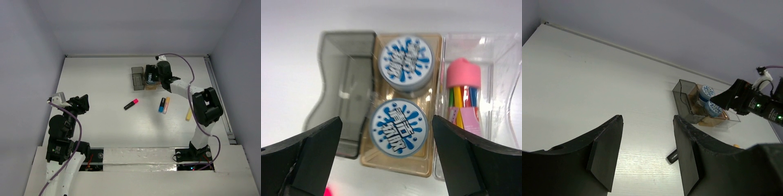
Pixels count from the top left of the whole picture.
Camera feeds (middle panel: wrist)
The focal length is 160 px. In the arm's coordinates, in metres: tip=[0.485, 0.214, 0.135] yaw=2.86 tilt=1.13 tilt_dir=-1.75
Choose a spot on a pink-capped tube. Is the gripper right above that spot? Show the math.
Pink-capped tube: at (463, 73)
Going straight down, the gripper lands at: (392, 122)
Offset right in the image: about 0.084 m
Offset up in the image: about 0.059 m
Image right, in the arm's axes = (cos(yaw), sin(yaw)) = (cos(2.86), sin(2.86)) = (-0.961, 0.278)
Image up, in the arm's axes = (-sin(yaw), cos(yaw)) = (-0.278, -0.961)
Move = offset right * image right + offset up * image up = 0.084 * (-0.961, 0.278) + 0.059 * (-0.278, -0.961) = (-0.097, -0.033) m
New position = tip + move = (0.485, 0.214) + (-0.097, -0.033) = (0.388, 0.181) m
Distance to move = sqrt((-0.097)^2 + (-0.033)^2) = 0.102 m
Lined up (within 0.02 m)? 0.102 >= 0.02, so no
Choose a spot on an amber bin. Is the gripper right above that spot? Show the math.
Amber bin: at (399, 165)
Going straight down, the gripper lands at: (392, 122)
Offset right in the image: about 0.004 m
Offset up in the image: about -0.046 m
Image right, in the arm's axes = (cos(yaw), sin(yaw)) = (cos(2.86), sin(2.86)) = (-0.961, 0.278)
Image up, in the arm's axes = (-sin(yaw), cos(yaw)) = (-0.278, -0.961)
Move = offset right * image right + offset up * image up = 0.004 * (-0.961, 0.278) + (-0.046) * (-0.278, -0.961) = (0.009, 0.045) m
New position = tip + move = (0.485, 0.214) + (0.009, 0.045) = (0.494, 0.259) m
Distance to move = sqrt(0.009^2 + 0.045^2) = 0.046 m
Lined up (within 0.02 m)? 0.046 >= 0.02, so no
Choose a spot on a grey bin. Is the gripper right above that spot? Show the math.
Grey bin: at (348, 61)
Going straight down, the gripper lands at: (392, 122)
Offset right in the image: about -0.090 m
Offset up in the image: about 0.114 m
Image right, in the arm's axes = (cos(yaw), sin(yaw)) = (cos(2.86), sin(2.86)) = (-0.961, 0.278)
Image up, in the arm's axes = (-sin(yaw), cos(yaw)) = (-0.278, -0.961)
Move = offset right * image right + offset up * image up = -0.090 * (-0.961, 0.278) + 0.114 * (-0.278, -0.961) = (0.055, -0.135) m
New position = tip + move = (0.485, 0.214) + (0.055, -0.135) = (0.540, 0.079) m
Distance to move = sqrt(0.055^2 + (-0.135)^2) = 0.146 m
Lined up (within 0.02 m)? 0.146 >= 0.02, so no
